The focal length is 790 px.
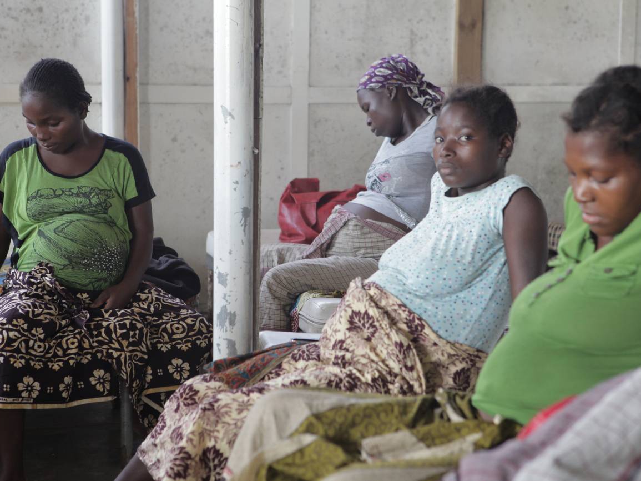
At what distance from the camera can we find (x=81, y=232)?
10.2ft

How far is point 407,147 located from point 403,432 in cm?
240

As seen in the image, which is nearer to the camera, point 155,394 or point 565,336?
point 565,336

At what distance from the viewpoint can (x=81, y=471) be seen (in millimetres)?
3240

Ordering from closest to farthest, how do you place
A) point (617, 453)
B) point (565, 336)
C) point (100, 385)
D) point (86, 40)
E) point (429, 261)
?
point (617, 453) → point (565, 336) → point (429, 261) → point (100, 385) → point (86, 40)

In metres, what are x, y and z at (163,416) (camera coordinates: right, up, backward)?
(-0.42, -0.47, -2.11)

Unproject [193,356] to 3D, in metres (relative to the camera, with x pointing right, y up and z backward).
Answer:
(-0.50, -0.46, -3.14)

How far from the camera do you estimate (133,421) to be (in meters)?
3.28

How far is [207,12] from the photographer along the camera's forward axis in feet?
19.4

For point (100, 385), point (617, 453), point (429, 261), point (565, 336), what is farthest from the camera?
point (100, 385)

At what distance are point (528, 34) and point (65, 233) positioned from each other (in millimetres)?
4476

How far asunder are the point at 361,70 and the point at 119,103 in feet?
6.04

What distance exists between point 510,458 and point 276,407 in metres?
0.61

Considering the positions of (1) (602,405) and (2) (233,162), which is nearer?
(1) (602,405)

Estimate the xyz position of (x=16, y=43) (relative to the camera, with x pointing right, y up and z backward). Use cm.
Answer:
(-217, 141, -568)

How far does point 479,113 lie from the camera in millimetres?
2173

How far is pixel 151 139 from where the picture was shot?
19.3 ft

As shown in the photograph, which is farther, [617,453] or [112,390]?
[112,390]

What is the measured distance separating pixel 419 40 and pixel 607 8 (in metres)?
1.59

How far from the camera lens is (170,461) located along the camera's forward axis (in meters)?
1.88

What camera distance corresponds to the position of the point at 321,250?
4027mm

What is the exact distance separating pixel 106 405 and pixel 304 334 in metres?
1.71

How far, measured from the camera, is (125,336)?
9.88ft
